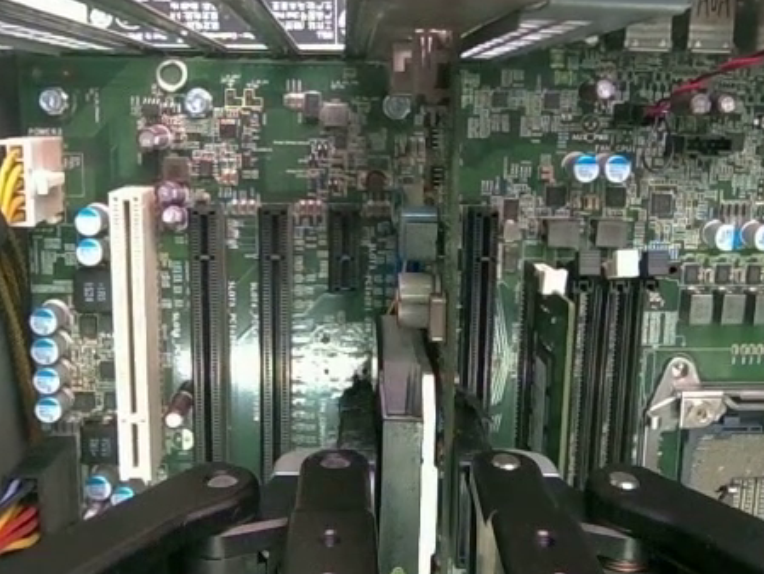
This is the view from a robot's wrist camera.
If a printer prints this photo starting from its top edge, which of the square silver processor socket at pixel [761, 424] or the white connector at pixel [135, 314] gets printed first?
the white connector
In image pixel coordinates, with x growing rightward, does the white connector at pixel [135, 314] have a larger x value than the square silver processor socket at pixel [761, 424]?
no
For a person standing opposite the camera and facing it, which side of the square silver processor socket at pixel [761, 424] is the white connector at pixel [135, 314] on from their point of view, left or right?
right
